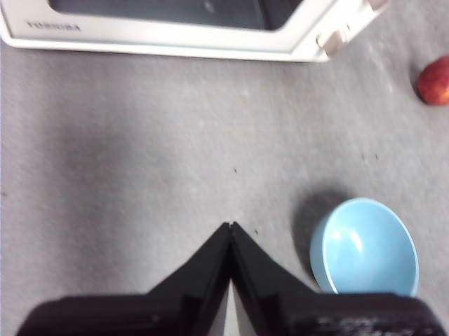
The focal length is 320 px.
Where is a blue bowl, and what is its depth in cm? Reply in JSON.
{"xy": [365, 248], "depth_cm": 38.2}
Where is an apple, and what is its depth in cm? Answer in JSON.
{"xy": [436, 80], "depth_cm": 49.2}
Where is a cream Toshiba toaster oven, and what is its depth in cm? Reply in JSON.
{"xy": [175, 31], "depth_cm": 31.8}
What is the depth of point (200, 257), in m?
0.098
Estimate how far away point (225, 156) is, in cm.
36.2
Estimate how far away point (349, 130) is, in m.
0.443
